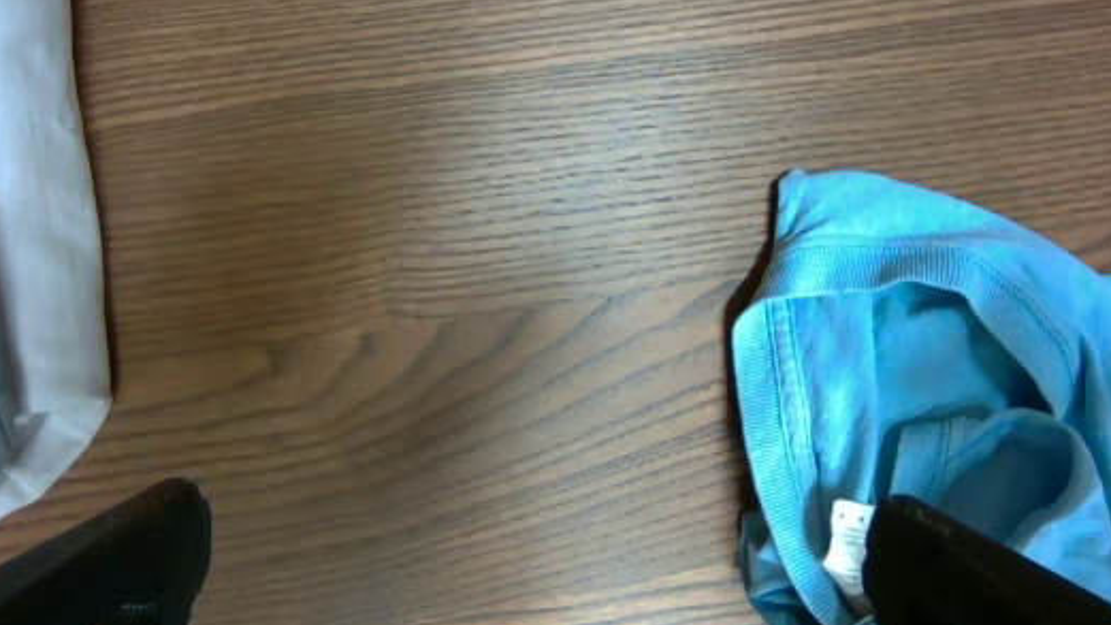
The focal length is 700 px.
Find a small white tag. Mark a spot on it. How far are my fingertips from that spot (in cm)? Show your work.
Where the fingertips would meet: at (535, 520), depth ~ 9.5 cm
Small white tag: at (849, 521), depth ~ 24.8 cm
Forward = object depth - fingertip depth = 24.8 - 9.5 = 15.3 cm
Right of the fingertips ~ 11.2 cm
Down from the fingertips ~ 5.5 cm
Distance = sqrt(forward**2 + right**2 + down**2) = sqrt(15.3**2 + 11.2**2 + 5.5**2) = 19.7 cm
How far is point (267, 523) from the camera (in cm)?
26.8
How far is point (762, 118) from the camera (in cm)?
27.2
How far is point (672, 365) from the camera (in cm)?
27.8
